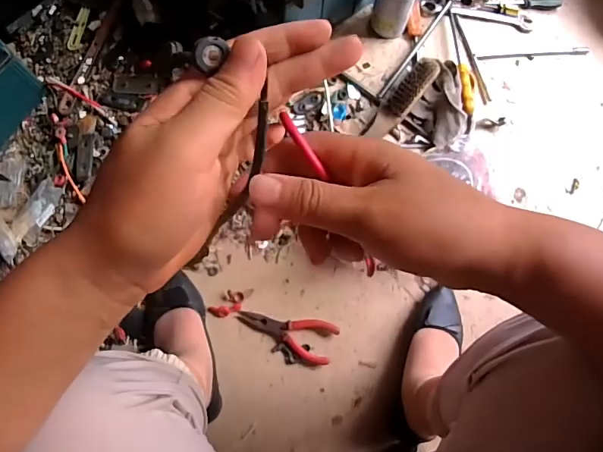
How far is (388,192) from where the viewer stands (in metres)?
0.21

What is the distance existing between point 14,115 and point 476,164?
2.550ft

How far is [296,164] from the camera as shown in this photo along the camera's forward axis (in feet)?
0.79

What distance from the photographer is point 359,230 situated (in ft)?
0.68

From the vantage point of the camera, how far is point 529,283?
207 mm

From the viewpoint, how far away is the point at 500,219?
203 millimetres

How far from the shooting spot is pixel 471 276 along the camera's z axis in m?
0.21

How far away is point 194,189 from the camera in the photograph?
175 millimetres

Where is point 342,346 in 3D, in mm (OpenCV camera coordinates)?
(64, 179, 683)

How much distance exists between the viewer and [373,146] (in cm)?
22.3

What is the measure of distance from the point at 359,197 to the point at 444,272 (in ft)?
0.18

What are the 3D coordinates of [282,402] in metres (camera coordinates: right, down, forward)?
(-0.024, 0.265, 0.667)

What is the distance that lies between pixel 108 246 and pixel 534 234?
0.19 metres

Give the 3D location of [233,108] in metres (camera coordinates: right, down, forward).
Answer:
(-0.026, -0.047, 0.181)

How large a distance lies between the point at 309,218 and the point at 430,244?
0.06 metres

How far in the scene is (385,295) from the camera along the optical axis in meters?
0.71
